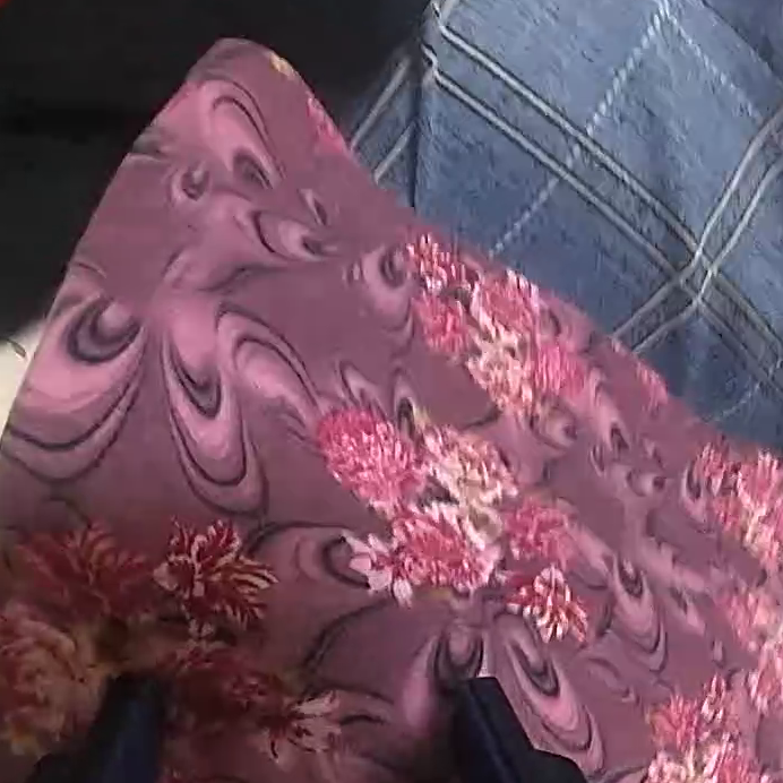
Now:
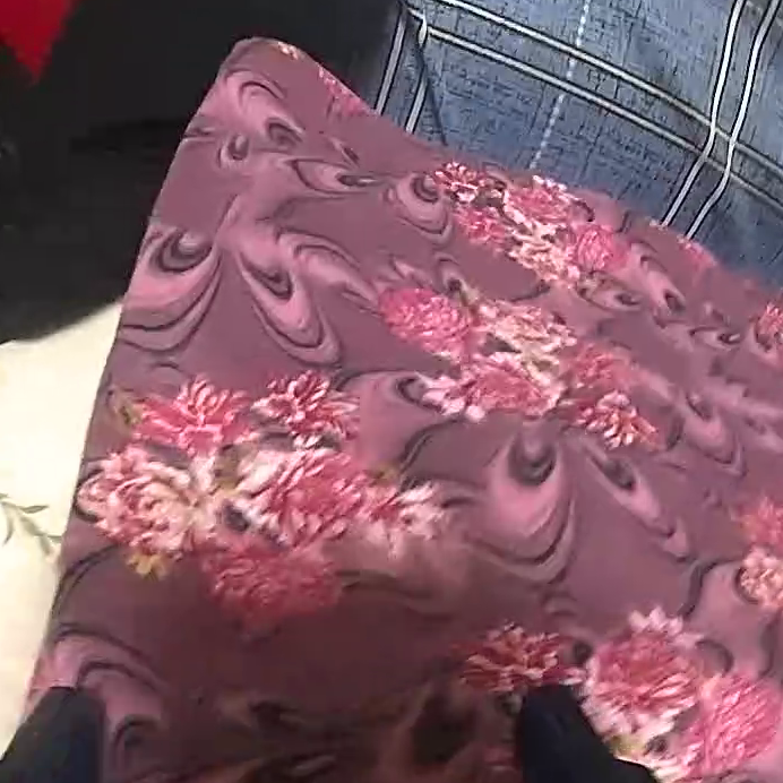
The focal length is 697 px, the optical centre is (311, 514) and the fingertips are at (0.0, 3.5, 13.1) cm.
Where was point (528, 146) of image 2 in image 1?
[501, 225]
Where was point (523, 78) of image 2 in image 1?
[519, 153]
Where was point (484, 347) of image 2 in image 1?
[421, 495]
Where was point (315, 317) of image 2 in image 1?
[240, 443]
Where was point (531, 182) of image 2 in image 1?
[504, 278]
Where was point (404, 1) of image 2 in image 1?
[419, 36]
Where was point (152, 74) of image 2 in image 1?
[119, 51]
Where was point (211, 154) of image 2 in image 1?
[161, 183]
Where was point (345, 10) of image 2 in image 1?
[351, 26]
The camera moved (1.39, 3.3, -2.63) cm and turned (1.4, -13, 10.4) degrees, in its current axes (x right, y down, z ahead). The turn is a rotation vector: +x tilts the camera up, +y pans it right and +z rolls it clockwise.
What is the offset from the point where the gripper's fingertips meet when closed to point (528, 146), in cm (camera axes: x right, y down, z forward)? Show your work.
Same point in image 1: (501, 225)
Lens distortion: too large to triangulate
Depth by eye ≈ 24.5 cm
Right of the camera ≈ 8.8 cm
Down from the camera ≈ -14.9 cm
Offset = (right, down, depth) - fingertips = (8.8, -14.9, 24.5) - (0.0, 3.5, 13.1) = (8.8, -18.4, 11.4) cm
If I closed now, would that point be between the fingertips? no
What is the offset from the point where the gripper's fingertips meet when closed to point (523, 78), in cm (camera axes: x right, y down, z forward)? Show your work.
Same point in image 1: (519, 153)
Lens distortion: too large to triangulate
Depth by eye ≈ 22.8 cm
Right of the camera ≈ 8.4 cm
Down from the camera ≈ -17.3 cm
Offset = (right, down, depth) - fingertips = (8.4, -17.3, 22.8) - (0.0, 3.5, 13.1) = (8.4, -20.8, 9.7) cm
If I closed now, would that point be between the fingertips? no
